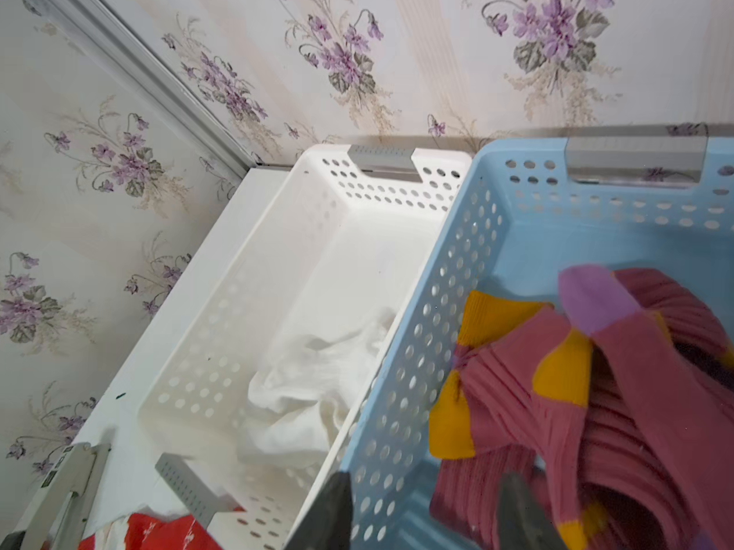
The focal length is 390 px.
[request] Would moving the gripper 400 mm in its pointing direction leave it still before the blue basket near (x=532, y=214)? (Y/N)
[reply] N
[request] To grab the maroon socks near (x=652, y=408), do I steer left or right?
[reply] right
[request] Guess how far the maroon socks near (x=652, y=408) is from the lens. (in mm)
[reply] approx. 180 mm
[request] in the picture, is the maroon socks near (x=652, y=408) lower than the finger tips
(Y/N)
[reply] N
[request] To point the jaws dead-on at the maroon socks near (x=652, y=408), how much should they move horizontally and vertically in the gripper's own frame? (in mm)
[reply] right 107 mm, down 45 mm
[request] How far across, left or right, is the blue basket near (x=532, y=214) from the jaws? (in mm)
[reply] right 96 mm
